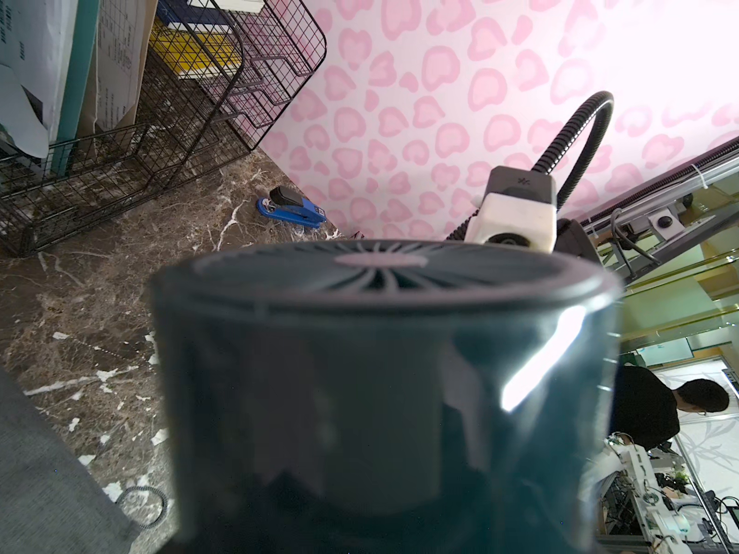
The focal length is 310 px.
Between pixel (481, 230) and pixel (576, 440), what's the distance (millimeters)?
100 millimeters
Checking: how far is pixel (481, 230) from my camera right now (millimeters)?
136 millimeters
Does pixel (59, 508) or pixel (107, 108) sit farther from the camera?
pixel (107, 108)
i need the depth for pixel (576, 440)
Give it in millimeters.
49 millimeters
